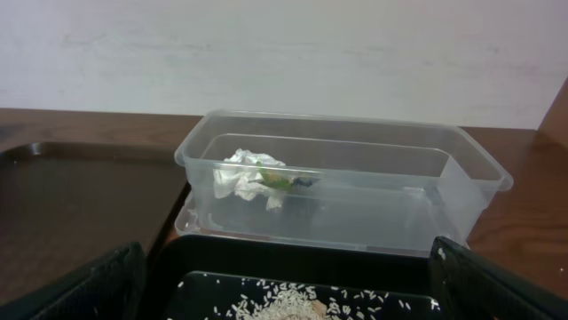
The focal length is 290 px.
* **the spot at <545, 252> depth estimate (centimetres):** 32
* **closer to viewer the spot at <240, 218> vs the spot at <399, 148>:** spot at <240, 218>
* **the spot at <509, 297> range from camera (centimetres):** 6
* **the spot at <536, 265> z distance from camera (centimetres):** 30
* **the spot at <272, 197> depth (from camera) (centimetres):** 29
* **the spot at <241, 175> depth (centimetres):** 28
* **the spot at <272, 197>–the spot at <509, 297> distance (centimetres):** 24
